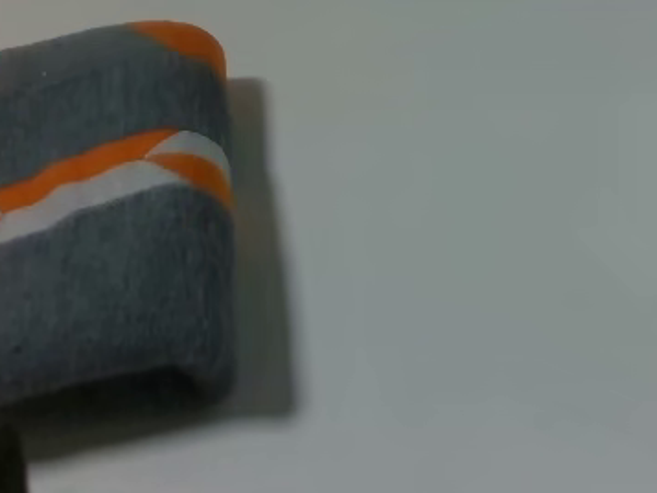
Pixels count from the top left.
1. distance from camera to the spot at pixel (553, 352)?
0.415 m or so.
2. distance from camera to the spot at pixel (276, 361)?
0.427 m or so.
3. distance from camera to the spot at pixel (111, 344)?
0.400 m or so.
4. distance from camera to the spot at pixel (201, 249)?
0.425 m or so.
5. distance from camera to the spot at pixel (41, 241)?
0.435 m or so.
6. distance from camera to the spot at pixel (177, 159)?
0.447 m or so.
